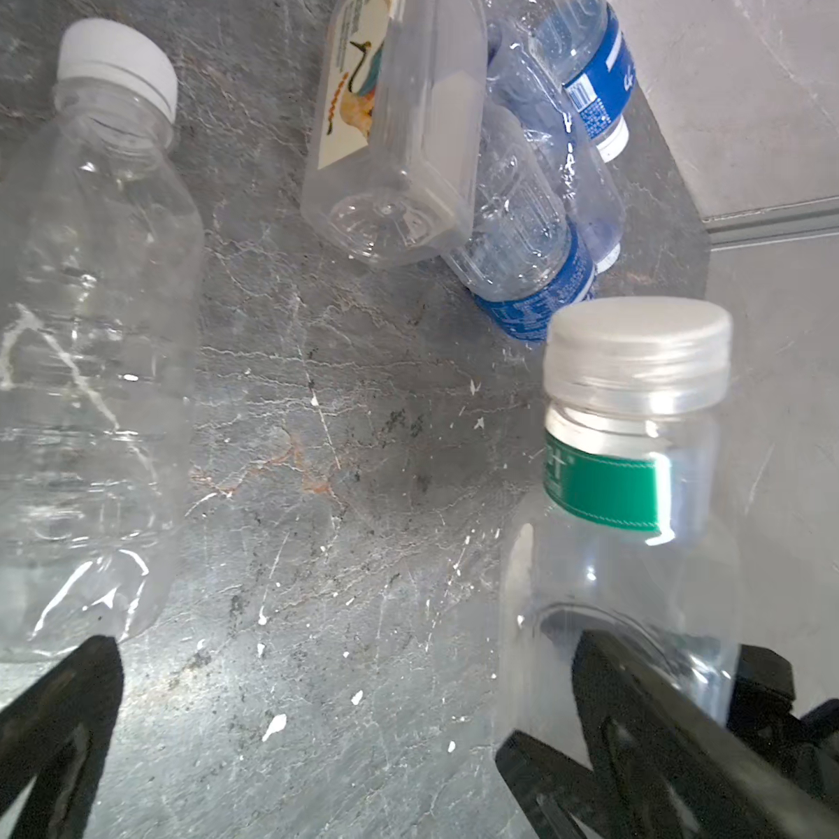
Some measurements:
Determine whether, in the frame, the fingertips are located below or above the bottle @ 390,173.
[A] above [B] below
B
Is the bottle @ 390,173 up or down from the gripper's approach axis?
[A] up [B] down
A
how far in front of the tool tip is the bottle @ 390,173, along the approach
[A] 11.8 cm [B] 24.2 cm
A
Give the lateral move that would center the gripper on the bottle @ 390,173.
right 1.6 cm
